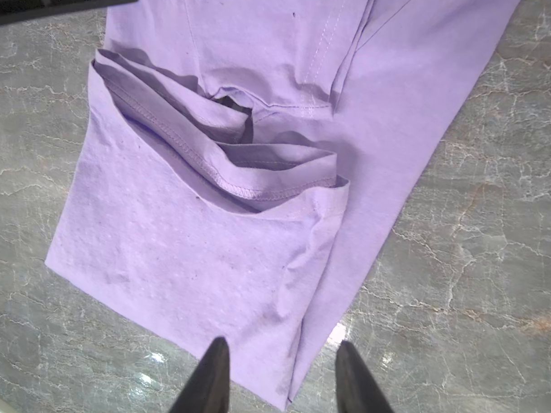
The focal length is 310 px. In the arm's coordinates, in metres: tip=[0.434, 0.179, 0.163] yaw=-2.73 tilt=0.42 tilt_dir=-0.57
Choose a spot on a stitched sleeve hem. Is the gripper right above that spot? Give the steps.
Stitched sleeve hem: pixel (237, 175)
Where the gripper would land: (325, 235)
Gap right in the picture ≈ -0.067 m
Gap up in the picture ≈ 0.041 m
Picture right, in the arm's axes = (cos(yaw), sin(yaw)) = (cos(-2.73), sin(-2.73)) = (-0.916, -0.400)
Picture up, in the arm's axes = (-sin(yaw), cos(yaw)) = (0.400, -0.916)
Move = gap right * picture right + gap up * picture up = -0.067 * (-0.916, -0.400) + 0.041 * (0.400, -0.916) = (0.078, -0.011) m
Goal = tip + move = (0.434, 0.179) + (0.078, -0.011) = (0.512, 0.168) m
Distance to move = sqrt(0.078^2 + (-0.011)^2) = 0.079 m
Lined up (within 0.02 m)? 0.079 >= 0.02, so no
